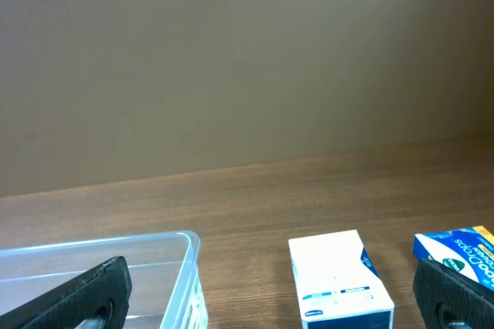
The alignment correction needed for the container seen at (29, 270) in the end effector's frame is 23.8 cm left and 13.6 cm down.
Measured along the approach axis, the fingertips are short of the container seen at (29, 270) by 13.7 cm.
